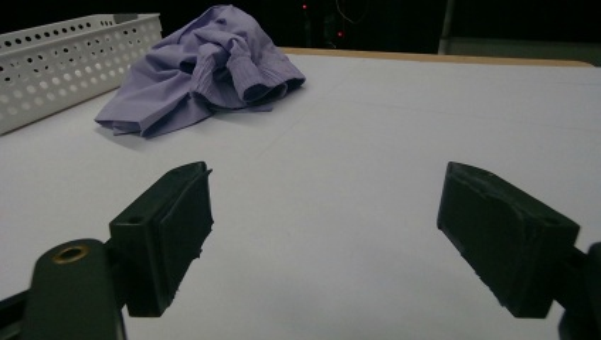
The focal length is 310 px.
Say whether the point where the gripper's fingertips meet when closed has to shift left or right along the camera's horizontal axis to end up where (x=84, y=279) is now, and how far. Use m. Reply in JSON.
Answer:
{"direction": "left", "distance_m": 0.048}

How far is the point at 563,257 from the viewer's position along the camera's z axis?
0.217 feet

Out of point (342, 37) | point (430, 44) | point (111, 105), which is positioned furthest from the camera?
point (342, 37)

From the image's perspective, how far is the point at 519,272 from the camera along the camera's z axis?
70mm

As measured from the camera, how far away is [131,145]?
30.6 centimetres

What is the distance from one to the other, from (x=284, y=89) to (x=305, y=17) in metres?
1.378

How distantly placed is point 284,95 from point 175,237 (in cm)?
31.2

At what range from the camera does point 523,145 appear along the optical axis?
9.36 inches

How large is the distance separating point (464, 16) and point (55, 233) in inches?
66.01

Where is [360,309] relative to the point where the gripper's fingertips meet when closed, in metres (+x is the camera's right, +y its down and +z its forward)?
(0.021, 0.060, 0.037)

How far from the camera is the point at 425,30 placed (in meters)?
1.484

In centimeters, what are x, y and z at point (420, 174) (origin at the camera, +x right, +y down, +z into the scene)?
(8.9, 0.3, 22.6)

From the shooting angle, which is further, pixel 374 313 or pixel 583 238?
pixel 583 238

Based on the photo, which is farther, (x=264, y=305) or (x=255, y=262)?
(x=255, y=262)

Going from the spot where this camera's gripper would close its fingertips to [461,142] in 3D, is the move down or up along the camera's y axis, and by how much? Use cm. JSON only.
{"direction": "up", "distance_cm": 3.2}

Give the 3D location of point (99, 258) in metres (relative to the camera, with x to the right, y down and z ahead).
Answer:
(-0.040, 0.018, 0.062)

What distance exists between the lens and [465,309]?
14.4 centimetres

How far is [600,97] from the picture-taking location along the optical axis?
284 millimetres

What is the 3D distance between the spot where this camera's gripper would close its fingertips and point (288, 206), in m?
0.103

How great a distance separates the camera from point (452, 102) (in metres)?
0.311

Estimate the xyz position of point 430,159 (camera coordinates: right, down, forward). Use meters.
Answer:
(0.102, -0.009, 0.239)

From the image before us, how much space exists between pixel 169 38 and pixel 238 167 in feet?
0.752

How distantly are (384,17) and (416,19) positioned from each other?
15.3 cm

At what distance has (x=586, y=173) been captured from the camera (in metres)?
0.204

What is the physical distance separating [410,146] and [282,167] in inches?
4.23

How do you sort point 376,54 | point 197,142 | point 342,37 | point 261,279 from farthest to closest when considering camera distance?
point 342,37 → point 376,54 → point 197,142 → point 261,279

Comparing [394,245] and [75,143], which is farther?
[75,143]
